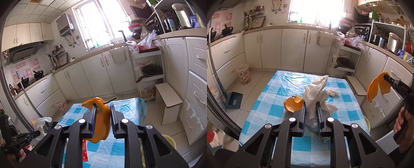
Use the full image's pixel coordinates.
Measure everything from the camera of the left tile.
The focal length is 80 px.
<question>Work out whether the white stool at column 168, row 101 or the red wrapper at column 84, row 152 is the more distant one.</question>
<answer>I'd go with the white stool.</answer>
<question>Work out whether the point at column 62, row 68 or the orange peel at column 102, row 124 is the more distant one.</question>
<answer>I'd go with the point at column 62, row 68.</answer>
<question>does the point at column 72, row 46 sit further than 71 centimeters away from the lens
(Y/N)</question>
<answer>Y.</answer>
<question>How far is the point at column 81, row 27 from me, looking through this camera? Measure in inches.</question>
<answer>Depth: 55.4 inches.</answer>
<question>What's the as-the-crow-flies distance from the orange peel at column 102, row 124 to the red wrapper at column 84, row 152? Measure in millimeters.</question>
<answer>252 millimeters or so.</answer>
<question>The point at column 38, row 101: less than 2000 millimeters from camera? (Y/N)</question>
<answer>Y.</answer>
